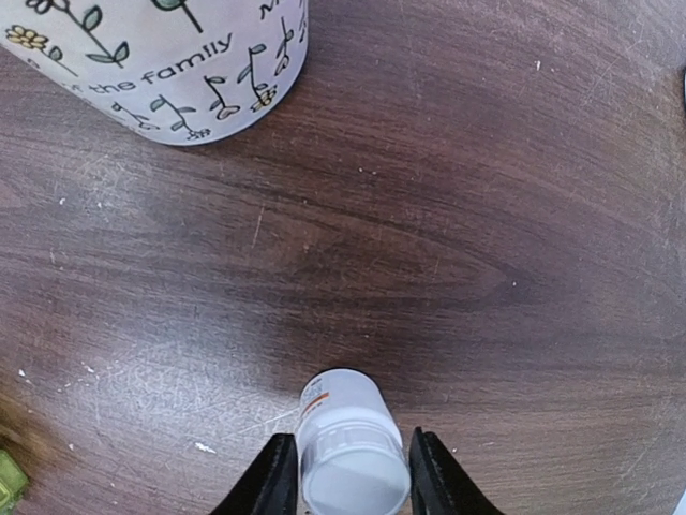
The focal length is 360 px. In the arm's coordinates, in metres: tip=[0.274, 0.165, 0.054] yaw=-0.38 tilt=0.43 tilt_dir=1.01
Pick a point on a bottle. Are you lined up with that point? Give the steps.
Bottle: pixel (354, 466)
Going straight down, the gripper lands at: (354, 449)
Gap right in the image ≈ -0.001 m
Gap up in the image ≈ 0.003 m
Image right, in the arm's axes = (cos(yaw), sin(yaw)) = (cos(-0.38), sin(-0.38)) = (0.929, -0.371)
Image up, in the arm's axes = (-sin(yaw), cos(yaw)) = (0.371, 0.929)
Move = gap right × image right + gap up × image up = -0.001 × (0.929, -0.371) + 0.003 × (0.371, 0.929) = (0.000, 0.003) m
Goal = tip + move = (0.274, 0.165) + (0.000, 0.003) = (0.274, 0.168) m
Length of the move = √(0.000² + 0.003²) = 0.003 m
Lined up (within 0.02 m)? 0.003 < 0.02, so yes
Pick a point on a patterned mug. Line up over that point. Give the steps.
Patterned mug: pixel (187, 72)
Going straight down, the gripper lands at: (354, 449)
Gap right in the image ≈ -0.039 m
Gap up in the image ≈ 0.098 m
Image right, in the arm's axes = (cos(yaw), sin(yaw)) = (cos(-0.38), sin(-0.38)) = (0.929, -0.371)
Image up, in the arm's axes = (-sin(yaw), cos(yaw)) = (0.371, 0.929)
Move = gap right × image right + gap up × image up = -0.039 × (0.929, -0.371) + 0.098 × (0.371, 0.929) = (0.000, 0.106) m
Goal = tip + move = (0.274, 0.165) + (0.000, 0.106) = (0.274, 0.271) m
Length of the move = √(0.000² + 0.106²) = 0.106 m
Already lined up (within 0.02 m)? 0.106 ≥ 0.02, so no
